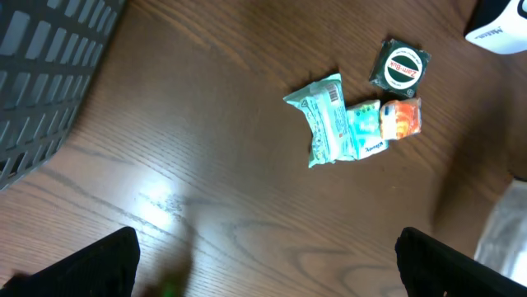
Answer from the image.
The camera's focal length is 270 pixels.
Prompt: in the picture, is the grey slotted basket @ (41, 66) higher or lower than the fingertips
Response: higher

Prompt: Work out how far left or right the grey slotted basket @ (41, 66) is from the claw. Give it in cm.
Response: left 16.9 centimetres

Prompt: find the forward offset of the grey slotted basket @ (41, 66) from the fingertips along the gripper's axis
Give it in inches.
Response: ~5.4 inches

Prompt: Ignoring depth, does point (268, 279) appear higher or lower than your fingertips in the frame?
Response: lower

